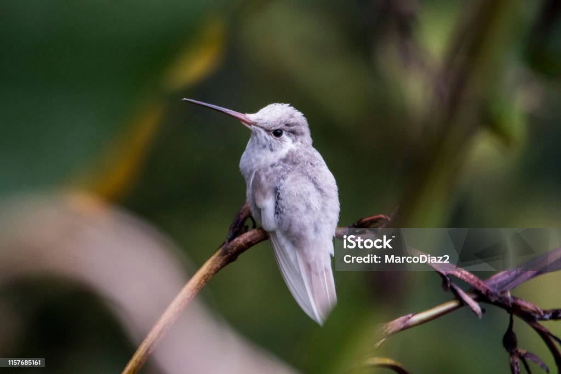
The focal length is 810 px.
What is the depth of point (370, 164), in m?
0.357
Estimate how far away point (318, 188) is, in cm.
27.4
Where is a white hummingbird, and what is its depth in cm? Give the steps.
Position in the image: (292, 202)
Edge pixels: (265, 107), (322, 323)
Span in pixels = sqrt((322 - 265)**2 + (323 - 107)**2) = 223 px
Physical span ~ 7.5 cm
Depth = focal length * physical span / span in pixels = 810 * 7.5 / 223 = 27.2 cm
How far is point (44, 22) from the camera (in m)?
0.226
